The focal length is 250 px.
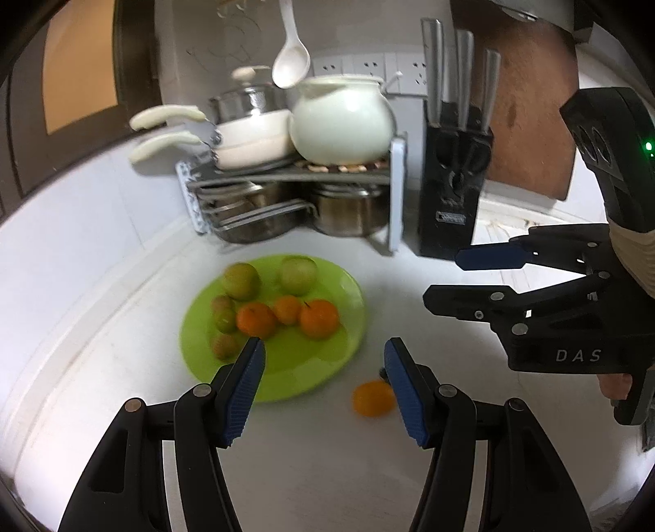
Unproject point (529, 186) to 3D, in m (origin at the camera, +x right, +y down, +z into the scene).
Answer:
(0.397, -0.179, 0.345)

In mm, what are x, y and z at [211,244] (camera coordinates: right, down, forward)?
(-224, -66, 459)

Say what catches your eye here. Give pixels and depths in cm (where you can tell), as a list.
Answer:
- green plate (328,368): 21.7 cm
- pot rack (294,176): 33.3 cm
- white ladle (291,61)
- black knife block (455,192): 29.4 cm
- white pot (344,123): 26.8 cm

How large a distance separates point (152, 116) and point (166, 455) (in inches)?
17.72

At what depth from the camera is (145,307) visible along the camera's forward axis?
328 millimetres

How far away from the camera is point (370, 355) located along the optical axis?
0.244 m

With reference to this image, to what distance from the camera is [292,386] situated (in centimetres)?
20.7

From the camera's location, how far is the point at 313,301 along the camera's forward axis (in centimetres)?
25.3

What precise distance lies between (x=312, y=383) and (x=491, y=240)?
1.327ft

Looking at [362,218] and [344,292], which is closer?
[344,292]

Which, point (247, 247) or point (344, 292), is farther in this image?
point (247, 247)

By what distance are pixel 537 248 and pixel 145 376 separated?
39.9 cm

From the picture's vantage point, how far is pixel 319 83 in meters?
0.237

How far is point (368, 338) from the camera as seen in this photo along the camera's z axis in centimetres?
26.2

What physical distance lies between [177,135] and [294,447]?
0.458 metres

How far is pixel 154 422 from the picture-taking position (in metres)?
0.059

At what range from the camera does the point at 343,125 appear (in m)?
0.270
